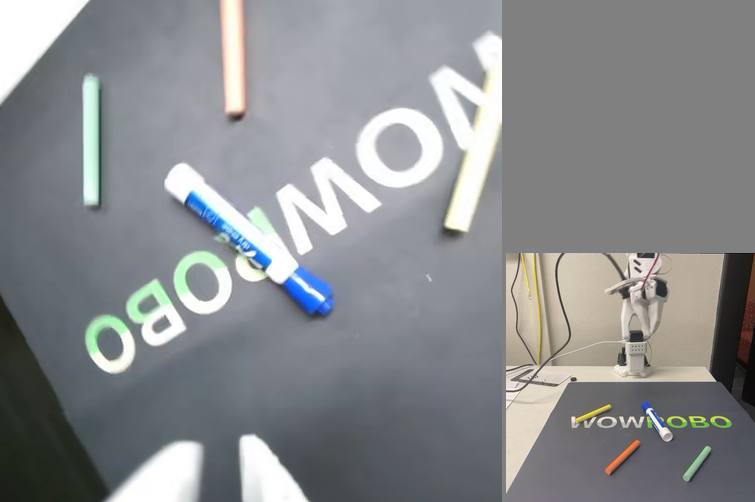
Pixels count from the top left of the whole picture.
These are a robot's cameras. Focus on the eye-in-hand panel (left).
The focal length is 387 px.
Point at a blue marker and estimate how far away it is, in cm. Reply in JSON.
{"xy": [249, 237], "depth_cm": 21.8}
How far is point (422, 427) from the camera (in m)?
0.214
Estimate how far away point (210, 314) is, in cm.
24.7
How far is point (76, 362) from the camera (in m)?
0.284
